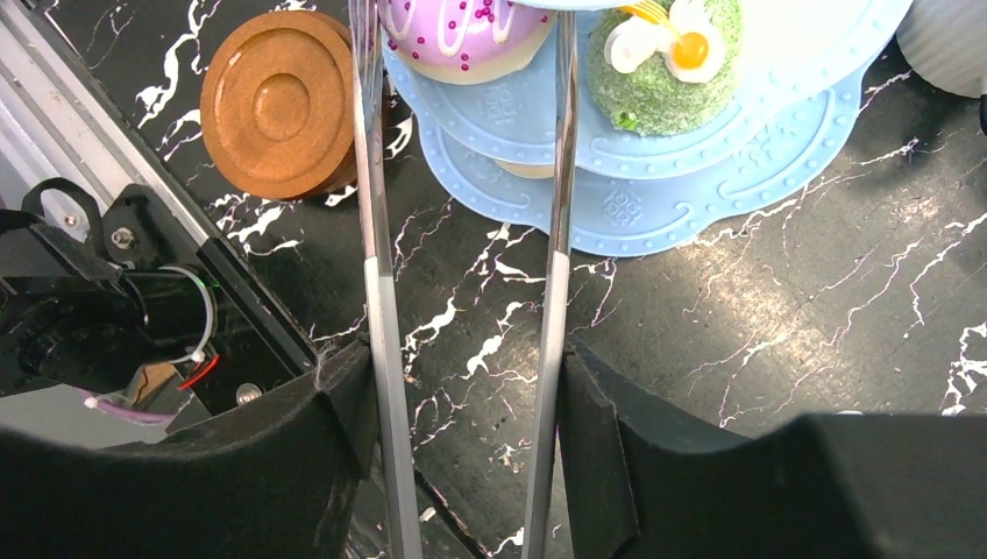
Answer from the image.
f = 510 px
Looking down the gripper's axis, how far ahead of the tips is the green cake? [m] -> 0.072 m
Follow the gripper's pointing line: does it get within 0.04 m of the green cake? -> no
